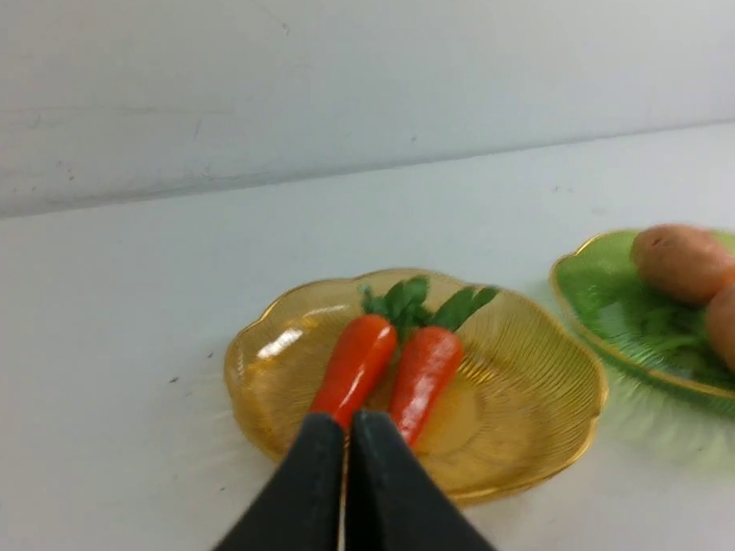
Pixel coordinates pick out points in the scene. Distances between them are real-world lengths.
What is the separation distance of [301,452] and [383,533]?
2.2 cm

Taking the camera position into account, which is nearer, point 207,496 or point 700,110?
point 207,496

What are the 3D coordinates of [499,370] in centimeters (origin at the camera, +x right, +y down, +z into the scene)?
(9.7, 7.0, 53.3)

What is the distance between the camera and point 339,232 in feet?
2.453

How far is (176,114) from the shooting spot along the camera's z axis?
0.772m

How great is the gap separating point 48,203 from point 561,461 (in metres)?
0.618

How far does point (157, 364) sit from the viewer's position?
0.548m

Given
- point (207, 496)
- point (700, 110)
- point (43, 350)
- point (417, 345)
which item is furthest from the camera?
point (700, 110)

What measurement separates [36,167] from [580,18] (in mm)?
651

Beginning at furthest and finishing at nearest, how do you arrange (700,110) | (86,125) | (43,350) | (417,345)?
(700,110) → (86,125) → (43,350) → (417,345)

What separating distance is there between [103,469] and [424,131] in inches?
23.19

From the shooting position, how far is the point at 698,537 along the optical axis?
1.372 feet

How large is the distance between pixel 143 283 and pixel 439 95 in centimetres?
43.1

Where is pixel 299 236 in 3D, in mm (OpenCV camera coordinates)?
(-70, -41, 741)

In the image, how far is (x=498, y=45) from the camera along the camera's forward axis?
0.866 meters

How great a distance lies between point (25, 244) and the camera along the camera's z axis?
71.2cm

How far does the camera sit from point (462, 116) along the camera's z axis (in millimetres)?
905

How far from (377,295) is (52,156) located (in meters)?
0.418

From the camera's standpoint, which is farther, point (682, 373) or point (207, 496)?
point (682, 373)

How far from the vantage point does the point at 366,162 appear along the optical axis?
0.895 meters

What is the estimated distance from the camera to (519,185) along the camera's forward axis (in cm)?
86.6

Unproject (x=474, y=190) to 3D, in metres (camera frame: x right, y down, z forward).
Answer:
(0.124, -0.099, 0.849)

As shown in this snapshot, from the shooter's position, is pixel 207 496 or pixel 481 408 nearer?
pixel 207 496
